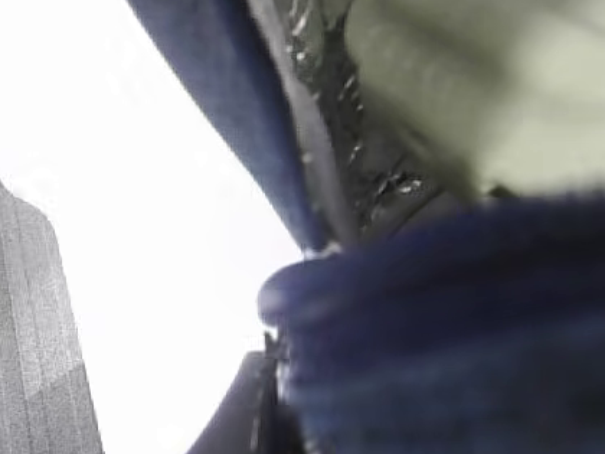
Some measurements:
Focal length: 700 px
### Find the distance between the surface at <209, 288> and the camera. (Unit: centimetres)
Approximately 25.2 cm.

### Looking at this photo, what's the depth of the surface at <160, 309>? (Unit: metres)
Approximately 0.259 m.

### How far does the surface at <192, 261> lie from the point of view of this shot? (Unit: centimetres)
Approximately 26.2 cm.

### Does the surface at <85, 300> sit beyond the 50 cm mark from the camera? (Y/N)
N.

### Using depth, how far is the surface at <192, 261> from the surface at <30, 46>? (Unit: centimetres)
Approximately 19.1 cm.

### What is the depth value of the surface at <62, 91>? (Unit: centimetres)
Approximately 34.7 cm.

